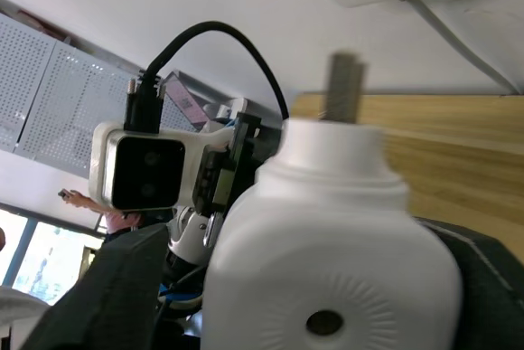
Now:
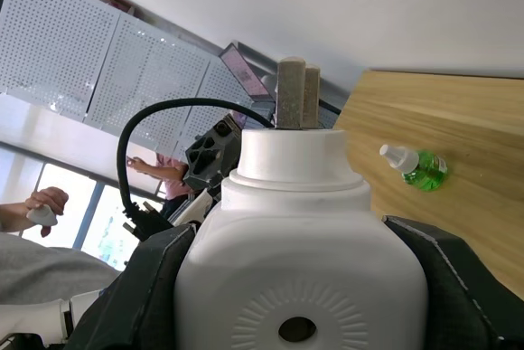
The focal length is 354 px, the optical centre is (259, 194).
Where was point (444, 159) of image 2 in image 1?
hidden
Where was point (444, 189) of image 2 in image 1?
hidden
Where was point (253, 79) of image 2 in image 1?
[195, 107]
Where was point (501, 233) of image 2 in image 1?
hidden
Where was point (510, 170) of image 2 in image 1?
[425, 173]
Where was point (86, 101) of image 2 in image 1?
[17, 131]
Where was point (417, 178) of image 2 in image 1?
hidden
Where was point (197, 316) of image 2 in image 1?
moved
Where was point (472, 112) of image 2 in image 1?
[391, 126]
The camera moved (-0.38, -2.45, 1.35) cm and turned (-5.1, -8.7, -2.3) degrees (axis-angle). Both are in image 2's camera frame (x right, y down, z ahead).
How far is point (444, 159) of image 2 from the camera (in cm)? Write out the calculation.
Match in image 1: hidden, so can't triangulate
Depth by eye ≈ 42.2 cm
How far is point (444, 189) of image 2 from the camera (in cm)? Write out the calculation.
Match in image 1: hidden, so can't triangulate
Depth by eye ≈ 41.0 cm
